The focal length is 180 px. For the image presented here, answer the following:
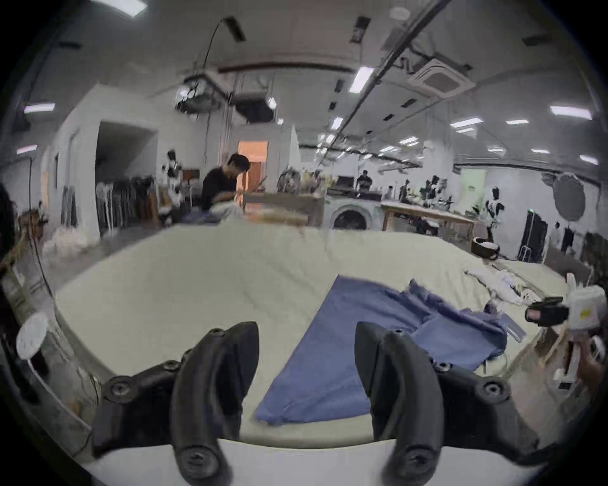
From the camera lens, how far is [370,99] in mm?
5957

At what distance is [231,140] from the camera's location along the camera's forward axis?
18.696 ft

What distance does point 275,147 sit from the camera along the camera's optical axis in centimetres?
585.4

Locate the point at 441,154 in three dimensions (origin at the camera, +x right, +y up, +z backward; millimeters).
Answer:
(5159, 3349, -4972)

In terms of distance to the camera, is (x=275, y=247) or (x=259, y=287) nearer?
(x=259, y=287)

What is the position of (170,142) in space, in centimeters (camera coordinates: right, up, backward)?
(-376.6, 284.5, -362.0)

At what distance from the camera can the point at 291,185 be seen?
1841 mm

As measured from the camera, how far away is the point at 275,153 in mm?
5926

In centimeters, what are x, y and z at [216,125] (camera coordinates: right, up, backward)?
(-302.9, 405.6, -486.2)

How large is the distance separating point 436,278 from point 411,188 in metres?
7.022

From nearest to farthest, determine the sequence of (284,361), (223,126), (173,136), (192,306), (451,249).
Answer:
(284,361) < (192,306) < (451,249) < (173,136) < (223,126)

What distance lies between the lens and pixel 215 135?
16.347 feet

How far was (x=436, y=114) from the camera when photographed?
447.4 centimetres

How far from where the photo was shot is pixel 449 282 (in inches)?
21.92

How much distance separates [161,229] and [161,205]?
1.727 metres

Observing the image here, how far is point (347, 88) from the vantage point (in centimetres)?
551.2

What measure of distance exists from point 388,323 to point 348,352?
0.462 ft

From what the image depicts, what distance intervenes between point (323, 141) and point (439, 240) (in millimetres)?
7896

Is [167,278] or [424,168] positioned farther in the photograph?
[424,168]

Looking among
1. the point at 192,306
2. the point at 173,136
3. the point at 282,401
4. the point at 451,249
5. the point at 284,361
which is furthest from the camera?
the point at 173,136

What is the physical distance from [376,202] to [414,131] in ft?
24.618

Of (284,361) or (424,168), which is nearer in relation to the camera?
(284,361)

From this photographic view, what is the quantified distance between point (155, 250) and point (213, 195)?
1233mm
